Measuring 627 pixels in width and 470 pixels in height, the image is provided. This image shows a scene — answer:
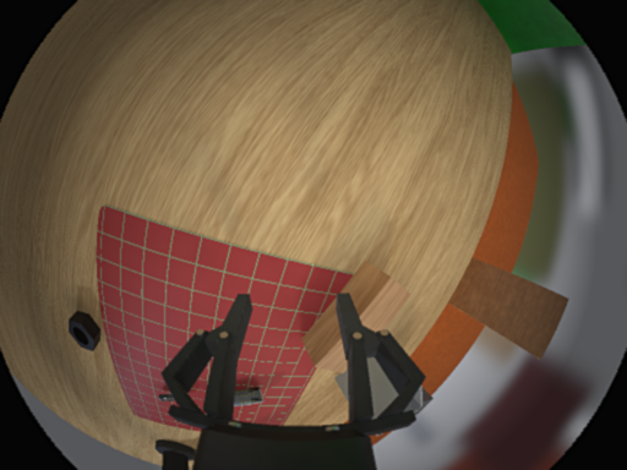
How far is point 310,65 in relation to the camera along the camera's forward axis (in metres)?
0.14

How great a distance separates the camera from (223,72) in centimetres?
11.9

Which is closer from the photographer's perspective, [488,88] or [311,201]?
[311,201]

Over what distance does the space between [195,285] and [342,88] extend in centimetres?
21.7

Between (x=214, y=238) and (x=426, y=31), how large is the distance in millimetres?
383

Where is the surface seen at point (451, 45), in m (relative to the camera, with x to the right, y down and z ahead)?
(0.223, -0.306, 0.179)

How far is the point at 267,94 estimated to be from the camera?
137 millimetres

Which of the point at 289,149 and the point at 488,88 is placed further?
the point at 488,88

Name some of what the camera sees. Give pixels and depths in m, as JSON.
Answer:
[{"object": "block", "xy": [371, 307], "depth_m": 0.165}, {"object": "battery", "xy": [247, 397], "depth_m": 0.181}]

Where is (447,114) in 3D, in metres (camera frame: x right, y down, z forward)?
(0.176, -0.159, 0.200)

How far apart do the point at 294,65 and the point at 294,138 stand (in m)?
0.07

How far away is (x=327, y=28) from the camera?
0.13 meters

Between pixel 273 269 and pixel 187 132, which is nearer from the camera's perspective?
pixel 187 132

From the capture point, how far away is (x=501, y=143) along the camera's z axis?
26.4 cm

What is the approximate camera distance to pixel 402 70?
0.545ft

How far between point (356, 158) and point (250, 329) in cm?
18.9

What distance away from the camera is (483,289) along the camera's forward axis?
131.6cm

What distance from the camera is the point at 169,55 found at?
9.7 cm
